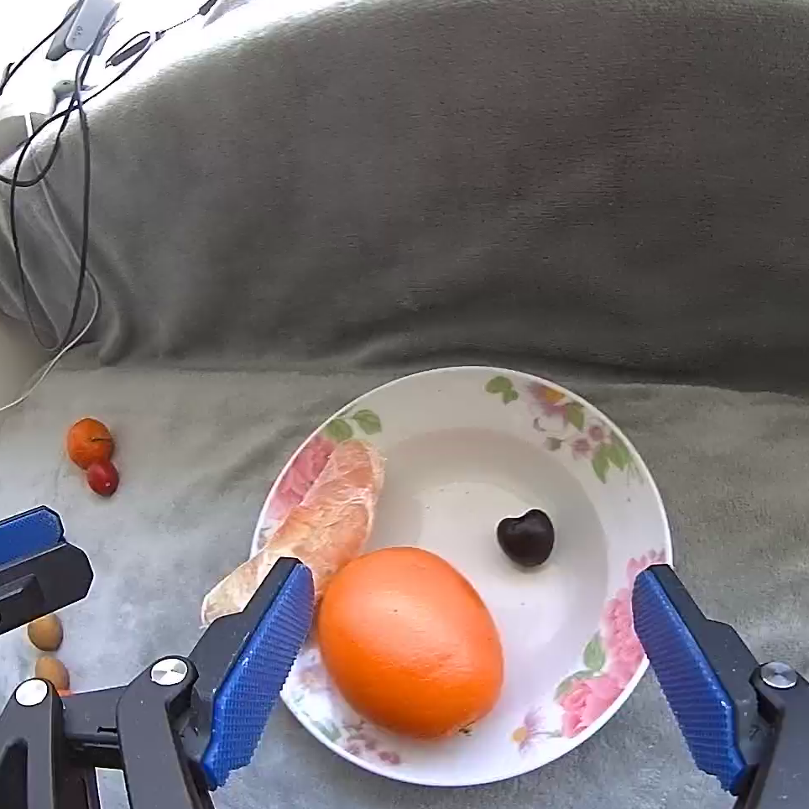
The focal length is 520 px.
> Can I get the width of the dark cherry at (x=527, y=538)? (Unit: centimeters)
2.4 cm
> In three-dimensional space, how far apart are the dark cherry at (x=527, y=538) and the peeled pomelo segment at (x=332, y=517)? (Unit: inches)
3.1 in
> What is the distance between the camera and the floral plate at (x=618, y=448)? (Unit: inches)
8.0 in
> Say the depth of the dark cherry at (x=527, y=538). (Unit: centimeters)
20.8 cm
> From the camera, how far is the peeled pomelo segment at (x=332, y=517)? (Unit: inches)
8.0 in
